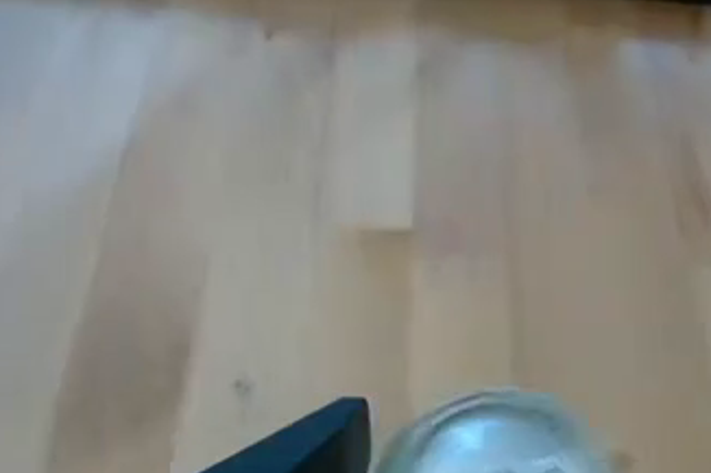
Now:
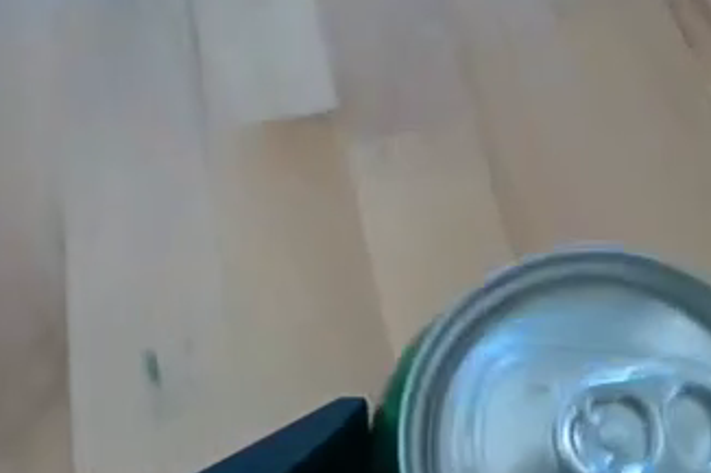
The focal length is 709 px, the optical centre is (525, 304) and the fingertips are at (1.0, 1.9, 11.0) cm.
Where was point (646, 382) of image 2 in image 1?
[524, 469]
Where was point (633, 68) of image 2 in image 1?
[637, 239]
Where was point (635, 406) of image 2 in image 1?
out of view
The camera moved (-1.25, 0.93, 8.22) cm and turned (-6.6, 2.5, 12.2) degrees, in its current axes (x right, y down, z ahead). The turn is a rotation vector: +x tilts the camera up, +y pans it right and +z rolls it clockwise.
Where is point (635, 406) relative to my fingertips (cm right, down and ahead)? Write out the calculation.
Match in image 1: out of view, so can't triangulate
Depth by eye ~ 9.9 cm
Right of the camera = (x - centre x) * depth / focal length = (635 - 525) * 9.9 / 709 = 1.5 cm
Down from the camera = (y - centre y) * depth / focal length = (406 - 304) * 9.9 / 709 = 1.4 cm
From the fingertips = (right, down, depth) - fingertips = (1.5, 1.4, 9.9) - (1.0, 1.9, 11.0) = (0.5, -0.5, -1.1) cm
Is that point where the fingertips would close? yes
